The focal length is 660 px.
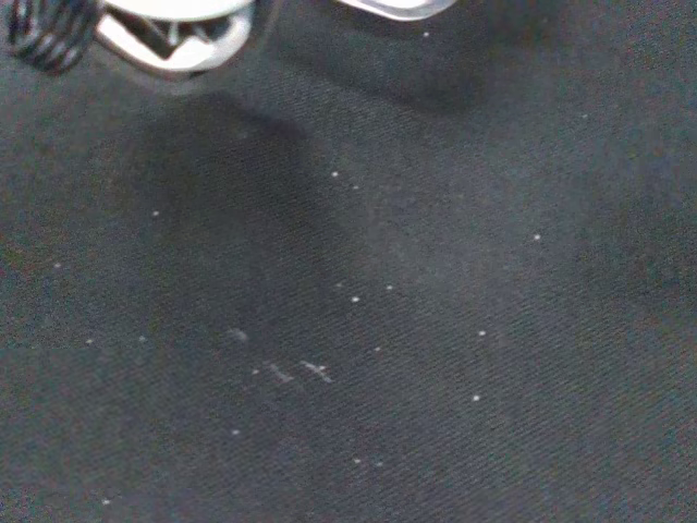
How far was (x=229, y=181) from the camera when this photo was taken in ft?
0.415

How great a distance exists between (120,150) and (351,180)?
0.144ft

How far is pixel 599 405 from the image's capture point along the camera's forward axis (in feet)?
0.389

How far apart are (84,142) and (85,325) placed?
0.036 metres

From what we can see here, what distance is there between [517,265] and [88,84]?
0.296ft

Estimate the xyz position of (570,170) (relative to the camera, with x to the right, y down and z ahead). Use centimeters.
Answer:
(4.5, -1.9, 13.8)

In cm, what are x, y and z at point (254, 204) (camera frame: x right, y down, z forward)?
(-1.8, -1.1, 12.5)

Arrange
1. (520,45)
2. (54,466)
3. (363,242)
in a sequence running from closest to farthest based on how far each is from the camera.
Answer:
(54,466), (363,242), (520,45)

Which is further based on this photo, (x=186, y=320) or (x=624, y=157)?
(x=624, y=157)

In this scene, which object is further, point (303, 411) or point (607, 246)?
point (607, 246)

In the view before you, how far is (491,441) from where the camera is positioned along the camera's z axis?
0.373 feet

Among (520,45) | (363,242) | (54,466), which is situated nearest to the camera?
(54,466)

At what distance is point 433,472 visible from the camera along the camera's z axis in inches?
4.34

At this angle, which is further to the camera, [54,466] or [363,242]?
[363,242]

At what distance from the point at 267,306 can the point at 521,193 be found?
0.056 m

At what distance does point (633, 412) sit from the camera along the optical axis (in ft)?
0.390

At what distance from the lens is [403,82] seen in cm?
14.1

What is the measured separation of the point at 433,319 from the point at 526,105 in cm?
5.4

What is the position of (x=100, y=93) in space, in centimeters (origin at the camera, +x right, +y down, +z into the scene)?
(-4.9, -3.3, 13.0)

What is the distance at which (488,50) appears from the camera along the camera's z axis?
0.485ft

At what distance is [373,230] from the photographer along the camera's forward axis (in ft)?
0.415

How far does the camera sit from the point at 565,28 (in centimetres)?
15.3

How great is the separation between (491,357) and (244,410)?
0.146 feet
